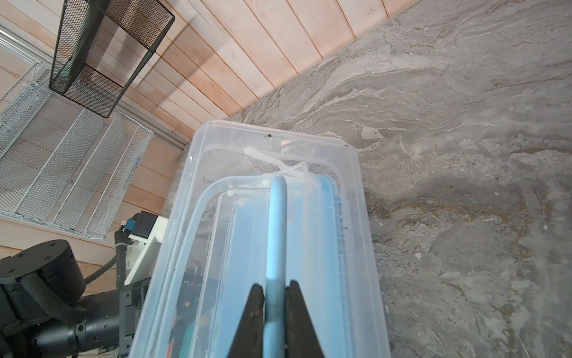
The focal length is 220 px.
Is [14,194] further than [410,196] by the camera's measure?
Yes

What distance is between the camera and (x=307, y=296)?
178mm

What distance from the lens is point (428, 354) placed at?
0.682 feet

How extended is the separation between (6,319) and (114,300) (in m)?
0.090

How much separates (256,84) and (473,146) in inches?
19.55

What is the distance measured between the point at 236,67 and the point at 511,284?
23.37 inches

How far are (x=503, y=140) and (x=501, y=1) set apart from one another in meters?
0.185

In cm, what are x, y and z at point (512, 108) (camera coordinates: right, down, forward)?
(22.4, -6.6, 24.0)

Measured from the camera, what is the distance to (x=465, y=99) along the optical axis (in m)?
0.270

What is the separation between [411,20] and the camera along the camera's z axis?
1.207ft

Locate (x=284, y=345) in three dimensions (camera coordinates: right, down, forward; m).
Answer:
(-0.001, 0.049, 0.073)

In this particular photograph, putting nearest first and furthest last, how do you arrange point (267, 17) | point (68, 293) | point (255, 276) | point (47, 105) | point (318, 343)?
point (318, 343), point (255, 276), point (68, 293), point (267, 17), point (47, 105)

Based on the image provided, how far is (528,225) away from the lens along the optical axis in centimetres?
20.2

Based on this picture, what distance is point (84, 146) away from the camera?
577 millimetres

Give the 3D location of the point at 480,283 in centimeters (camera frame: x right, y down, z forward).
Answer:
(16.1, 8.1, 20.6)

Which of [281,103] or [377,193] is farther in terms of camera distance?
[281,103]

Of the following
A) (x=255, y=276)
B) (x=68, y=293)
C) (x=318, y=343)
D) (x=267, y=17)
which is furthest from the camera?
(x=267, y=17)

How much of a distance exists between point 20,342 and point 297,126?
0.456 meters

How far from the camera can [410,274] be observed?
0.237 meters

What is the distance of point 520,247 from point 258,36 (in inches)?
20.52

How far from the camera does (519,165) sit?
220mm

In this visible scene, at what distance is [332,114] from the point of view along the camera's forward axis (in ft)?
1.299

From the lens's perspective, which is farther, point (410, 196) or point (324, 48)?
point (324, 48)
